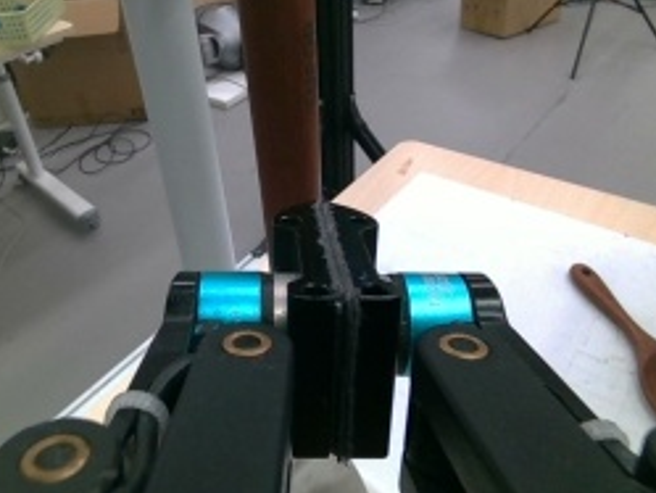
Comparing how far the spot at (82, 106) and the spot at (359, 6) are from the camera, the farther is the spot at (359, 6).
Looking through the camera, the spot at (409, 22) is about 3.09m away.
The spot at (446, 19) is at a depth of 3.08m.
